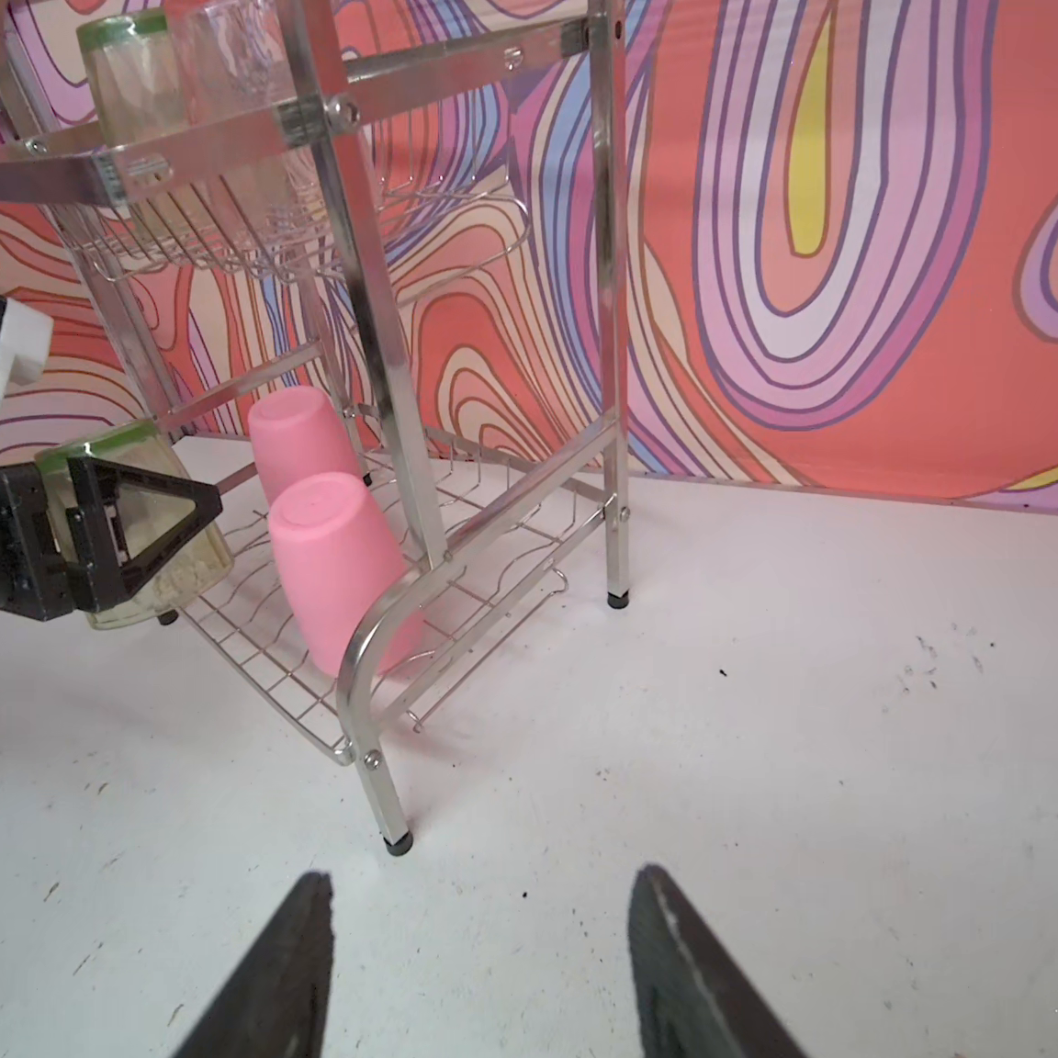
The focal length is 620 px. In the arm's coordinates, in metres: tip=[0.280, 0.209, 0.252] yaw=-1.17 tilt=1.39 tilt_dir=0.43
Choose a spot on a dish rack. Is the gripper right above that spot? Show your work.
Dish rack: pixel (613, 335)
Where the gripper would land: below the image
Offset right in the image ≈ 0.080 m
Offset up in the image ≈ 0.303 m
Image right, in the arm's axes = (cos(yaw), sin(yaw)) = (cos(-1.17), sin(-1.17)) = (0.390, -0.921)
Image up, in the arm's axes = (-sin(yaw), cos(yaw)) = (0.921, 0.390)
Move = offset right × image right + offset up × image up = 0.080 × (0.390, -0.921) + 0.303 × (0.921, 0.390) = (0.310, 0.044) m
Target = tip + move = (0.280, 0.209) + (0.310, 0.044) = (0.590, 0.253) m
Length of the move = √(0.310² + 0.044²) = 0.313 m
Lined up (within 0.02 m)? 0.313 ≥ 0.02, so no
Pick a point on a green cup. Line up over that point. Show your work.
Green cup: pixel (196, 564)
Where the gripper would land: below the image
Offset right in the image ≈ -0.168 m
Offset up in the image ≈ 0.231 m
Image right, in the arm's axes = (cos(yaw), sin(yaw)) = (cos(-1.17), sin(-1.17)) = (0.390, -0.921)
Image up, in the arm's axes = (-sin(yaw), cos(yaw)) = (0.921, 0.390)
Move = offset right × image right + offset up × image up = -0.168 × (0.390, -0.921) + 0.231 × (0.921, 0.390) = (0.147, 0.245) m
Target = tip + move = (0.280, 0.209) + (0.147, 0.245) = (0.427, 0.454) m
Length of the move = √(0.147² + 0.245²) = 0.286 m
Lined up before moving (within 0.02 m)? 0.286 ≥ 0.02, so no
